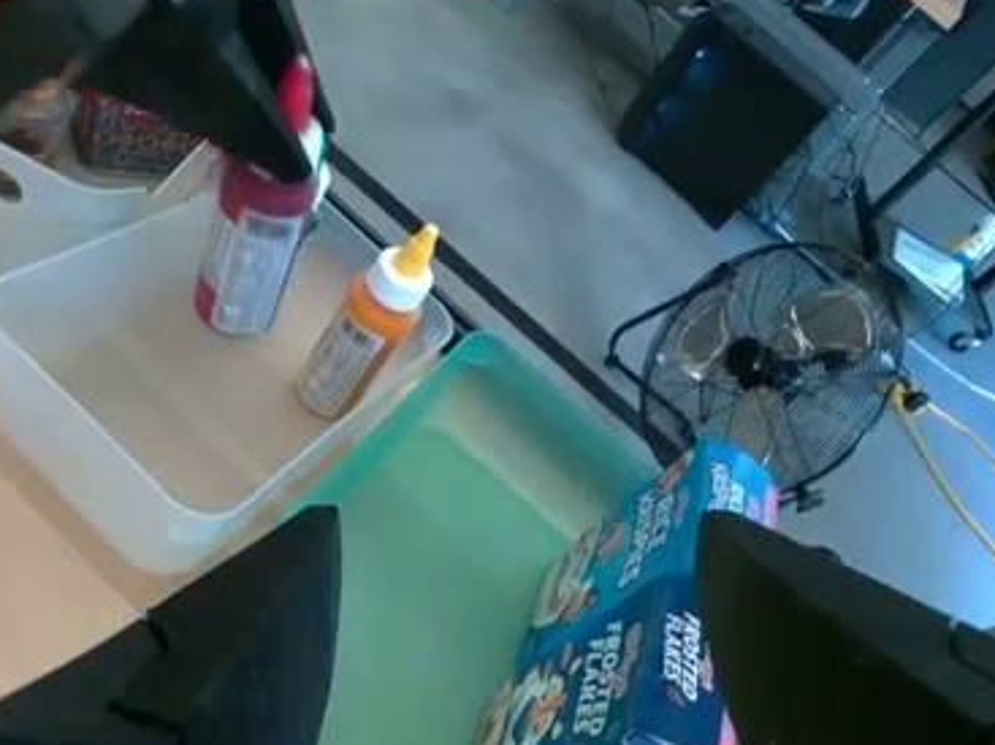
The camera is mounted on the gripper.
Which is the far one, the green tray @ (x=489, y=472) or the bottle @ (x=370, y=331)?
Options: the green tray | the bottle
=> the green tray
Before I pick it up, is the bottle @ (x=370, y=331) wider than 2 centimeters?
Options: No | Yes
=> Yes
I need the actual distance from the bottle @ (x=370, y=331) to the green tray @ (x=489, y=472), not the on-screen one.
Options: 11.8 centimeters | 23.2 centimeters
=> 11.8 centimeters
